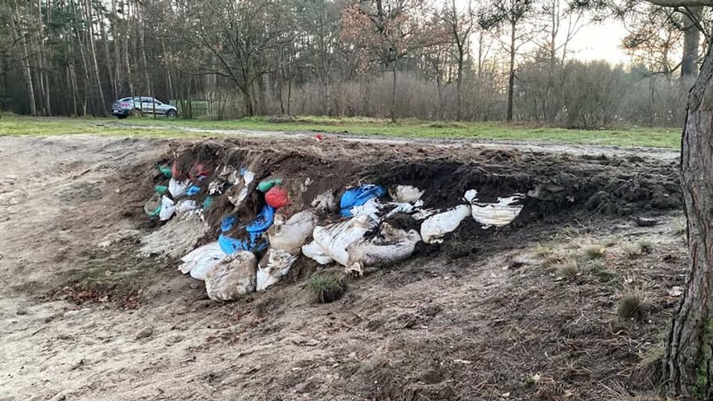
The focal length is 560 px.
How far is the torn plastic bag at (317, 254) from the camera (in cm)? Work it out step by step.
Edge pixels: (305, 244), (328, 264)
True size: about 34.9 cm
Size in pixels = sqrt((328 - 305)^2 + (264 - 244)^2) = 30 px
Depth = focal length * true size / size in pixels = 560 * 34.9 / 30 = 651.5 cm
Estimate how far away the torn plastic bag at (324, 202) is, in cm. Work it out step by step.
Edge pixels: (310, 203), (336, 203)
True size: about 31.8 cm
Size in pixels = 336 - 310 = 26 px
Depth = focal length * true size / size in pixels = 560 * 31.8 / 26 = 684.9 cm
